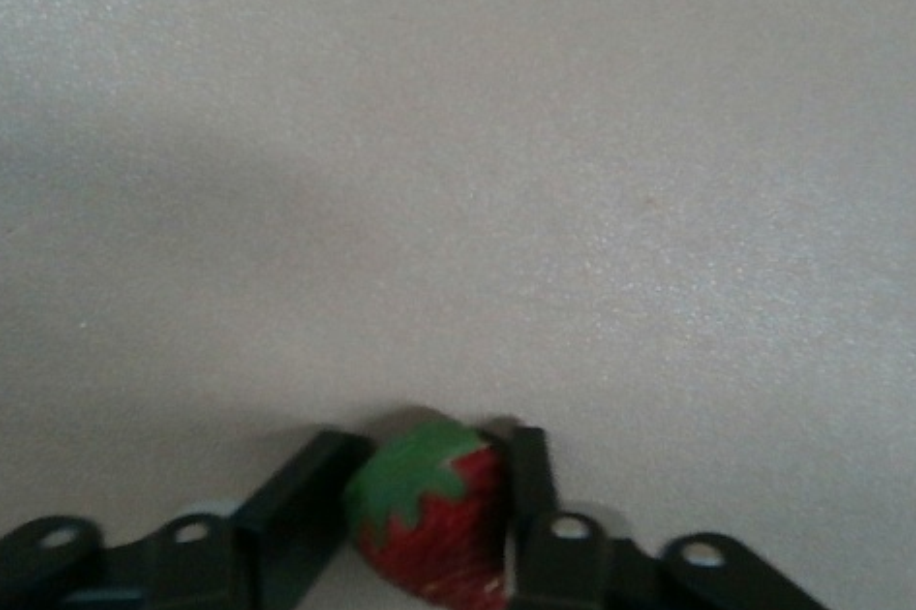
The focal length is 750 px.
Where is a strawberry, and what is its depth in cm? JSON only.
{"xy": [427, 527], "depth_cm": 13.1}
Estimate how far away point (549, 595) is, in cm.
9.5
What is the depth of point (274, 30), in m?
0.15
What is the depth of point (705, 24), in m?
0.16
